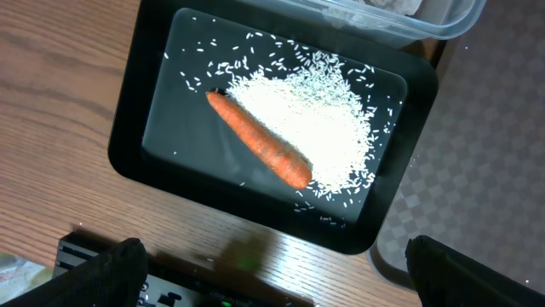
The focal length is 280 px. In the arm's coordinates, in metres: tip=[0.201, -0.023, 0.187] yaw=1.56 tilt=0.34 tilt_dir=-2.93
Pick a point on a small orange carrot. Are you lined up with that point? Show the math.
Small orange carrot: pixel (281, 158)
Spot straight below the gripper: (286, 166)
Error right in the picture ≈ -0.005 m
Error up in the picture ≈ 0.009 m
Picture right, in the arm's axes = (cos(yaw), sin(yaw)) = (cos(1.56), sin(1.56)) = (0.011, 1.000)
Picture up, in the arm's axes = (-sin(yaw), cos(yaw)) = (-1.000, 0.011)
Move = error right × picture right + error up × picture up = -0.005 × (0.011, 1.000) + 0.009 × (-1.000, 0.011) = (-0.009, -0.005) m
Target = tip + move = (0.201, -0.023) + (-0.009, -0.005) = (0.192, -0.028) m
Distance to move = √((-0.009)² + (-0.005)²) = 0.010 m
Lined up (within 0.02 m)? 0.010 < 0.02, so yes
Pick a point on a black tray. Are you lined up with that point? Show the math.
Black tray: pixel (167, 124)
Spot straight below the gripper: (286, 166)
Error right in the picture ≈ -0.130 m
Error up in the picture ≈ 0.039 m
Picture right, in the arm's axes = (cos(yaw), sin(yaw)) = (cos(1.56), sin(1.56)) = (0.011, 1.000)
Picture up, in the arm's axes = (-sin(yaw), cos(yaw)) = (-1.000, 0.011)
Move = error right × picture right + error up × picture up = -0.130 × (0.011, 1.000) + 0.039 × (-1.000, 0.011) = (-0.040, -0.130) m
Target = tip + move = (0.201, -0.023) + (-0.040, -0.130) = (0.161, -0.153) m
Distance to move = √((-0.040)² + (-0.130)²) = 0.136 m
Lined up (within 0.02 m)? 0.136 ≥ 0.02, so no
